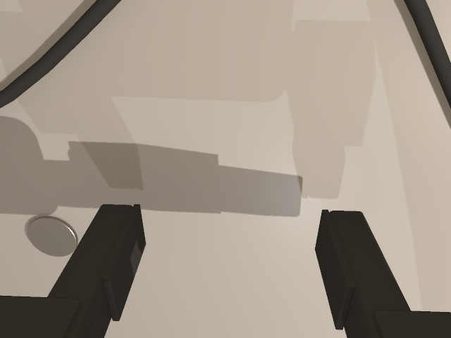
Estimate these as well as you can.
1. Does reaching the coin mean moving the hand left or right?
left
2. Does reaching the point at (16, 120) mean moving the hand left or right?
left
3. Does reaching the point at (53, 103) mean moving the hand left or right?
left
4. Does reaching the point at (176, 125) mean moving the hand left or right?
left
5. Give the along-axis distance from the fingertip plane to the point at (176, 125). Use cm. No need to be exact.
2 centimetres
